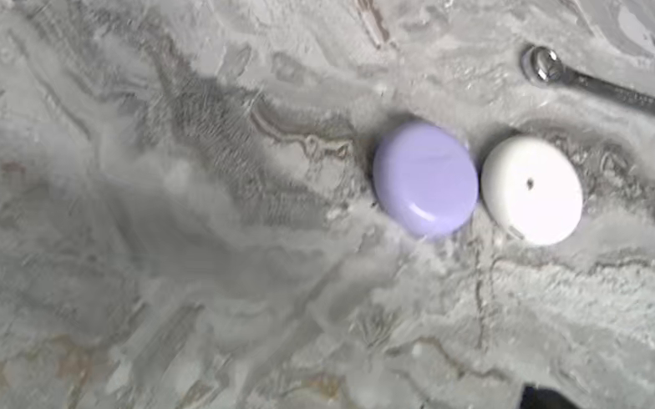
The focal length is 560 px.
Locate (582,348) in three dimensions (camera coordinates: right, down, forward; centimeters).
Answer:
(11.6, 5.9, 29.4)

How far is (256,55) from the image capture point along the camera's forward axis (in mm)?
265

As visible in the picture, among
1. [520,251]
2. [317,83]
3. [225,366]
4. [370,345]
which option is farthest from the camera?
[520,251]

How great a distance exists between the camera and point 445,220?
0.26 m

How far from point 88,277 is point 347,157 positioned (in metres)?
0.13

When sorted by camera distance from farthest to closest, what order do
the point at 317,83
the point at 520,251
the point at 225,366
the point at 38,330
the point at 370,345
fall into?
the point at 520,251 > the point at 317,83 > the point at 370,345 > the point at 225,366 > the point at 38,330

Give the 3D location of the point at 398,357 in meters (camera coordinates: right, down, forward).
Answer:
(0.028, 0.058, 0.256)

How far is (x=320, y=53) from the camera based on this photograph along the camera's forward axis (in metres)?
0.28

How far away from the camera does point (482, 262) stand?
286 mm

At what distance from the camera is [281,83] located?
0.873ft

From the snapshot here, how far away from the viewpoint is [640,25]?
14.79 inches

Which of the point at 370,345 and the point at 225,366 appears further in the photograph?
the point at 370,345

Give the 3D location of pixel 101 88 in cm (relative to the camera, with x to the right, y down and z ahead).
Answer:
(-10.0, -4.8, 23.1)

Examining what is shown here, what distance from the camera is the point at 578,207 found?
0.951 ft

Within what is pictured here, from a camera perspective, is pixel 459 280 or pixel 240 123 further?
pixel 459 280

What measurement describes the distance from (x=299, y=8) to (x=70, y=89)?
0.12 m

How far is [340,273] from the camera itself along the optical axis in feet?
0.84

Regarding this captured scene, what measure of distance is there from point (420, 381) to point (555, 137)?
0.15m

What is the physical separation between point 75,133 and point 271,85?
0.09 metres

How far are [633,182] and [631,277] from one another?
0.05 meters

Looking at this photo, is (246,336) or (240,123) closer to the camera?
(246,336)

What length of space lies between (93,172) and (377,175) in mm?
125

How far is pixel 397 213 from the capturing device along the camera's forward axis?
26.1 cm
